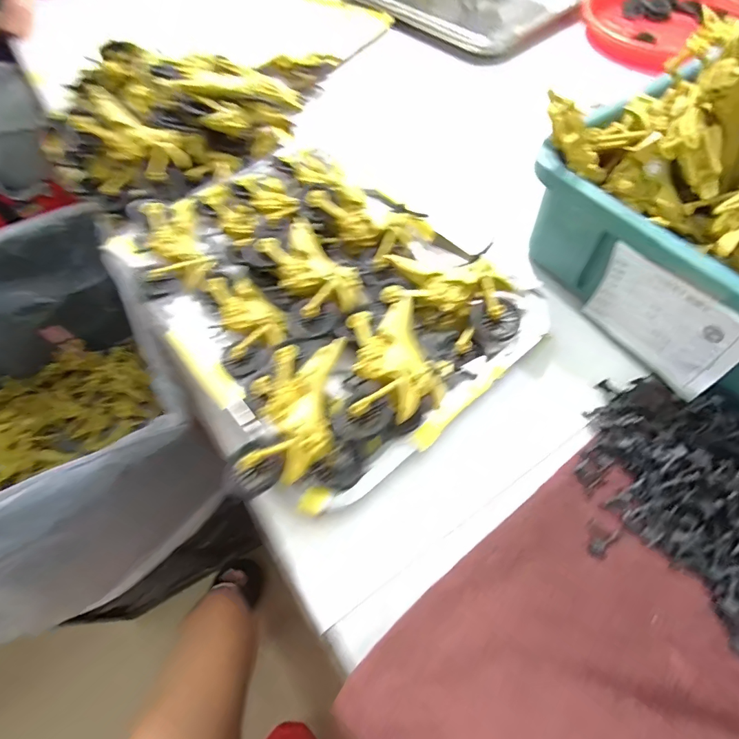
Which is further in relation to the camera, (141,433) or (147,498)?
(147,498)

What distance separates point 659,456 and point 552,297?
5.96 inches

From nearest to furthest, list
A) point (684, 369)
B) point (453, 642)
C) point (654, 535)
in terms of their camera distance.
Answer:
point (453, 642) < point (654, 535) < point (684, 369)

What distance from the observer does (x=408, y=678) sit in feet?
0.765

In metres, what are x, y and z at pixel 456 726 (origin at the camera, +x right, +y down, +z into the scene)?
(0.047, 0.193, 0.222)

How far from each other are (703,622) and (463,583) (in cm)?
14.1

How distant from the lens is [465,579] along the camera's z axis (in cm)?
25.6

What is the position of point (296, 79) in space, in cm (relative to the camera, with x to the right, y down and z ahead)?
(-9.8, -38.8, 54.7)

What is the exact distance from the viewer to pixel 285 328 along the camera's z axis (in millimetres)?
345

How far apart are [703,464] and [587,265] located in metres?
0.165

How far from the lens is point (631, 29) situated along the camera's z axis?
59.7 centimetres

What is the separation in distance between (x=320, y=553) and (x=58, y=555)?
342mm

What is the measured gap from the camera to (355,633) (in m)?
0.250

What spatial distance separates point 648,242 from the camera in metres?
0.274

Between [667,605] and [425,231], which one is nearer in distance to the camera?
[667,605]

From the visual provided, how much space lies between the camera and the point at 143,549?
0.510 m

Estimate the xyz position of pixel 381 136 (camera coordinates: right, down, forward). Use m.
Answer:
(0.018, -0.348, 0.608)

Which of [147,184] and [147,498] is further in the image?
[147,498]

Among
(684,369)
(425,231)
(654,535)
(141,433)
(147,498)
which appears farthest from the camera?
(147,498)

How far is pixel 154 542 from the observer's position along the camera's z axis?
1.693ft

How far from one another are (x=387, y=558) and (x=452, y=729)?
92mm

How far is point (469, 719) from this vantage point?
0.730ft

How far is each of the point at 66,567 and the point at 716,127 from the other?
697mm
